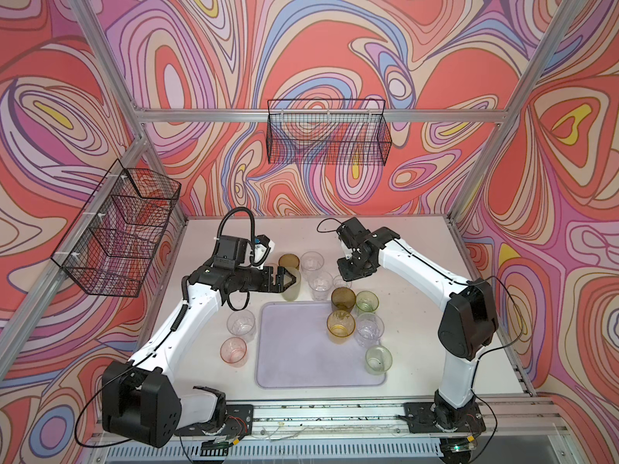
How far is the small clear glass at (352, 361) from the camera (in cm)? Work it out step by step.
Edges: (352, 347), (352, 375)
True size: about 8.0 cm
Apparent size = 375 - 347 = 28 px
Focal length: about 280 px
Distance = focal length * true size / apparent size = 280 * 8.0 / 28 = 80.0 cm
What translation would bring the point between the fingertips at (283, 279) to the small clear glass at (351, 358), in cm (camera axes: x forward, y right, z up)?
5.6, 20.2, -24.6
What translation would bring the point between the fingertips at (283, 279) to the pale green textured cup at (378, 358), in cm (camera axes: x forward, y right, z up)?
4.4, 28.1, -24.0
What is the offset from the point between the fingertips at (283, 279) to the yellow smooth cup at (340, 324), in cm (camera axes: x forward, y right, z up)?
11.3, 17.5, -15.9
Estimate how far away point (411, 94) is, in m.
0.89
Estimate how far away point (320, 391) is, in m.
0.80
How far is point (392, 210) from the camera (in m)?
1.25
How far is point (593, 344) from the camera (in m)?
0.66
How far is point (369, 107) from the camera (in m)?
0.92
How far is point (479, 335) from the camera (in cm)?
51.0
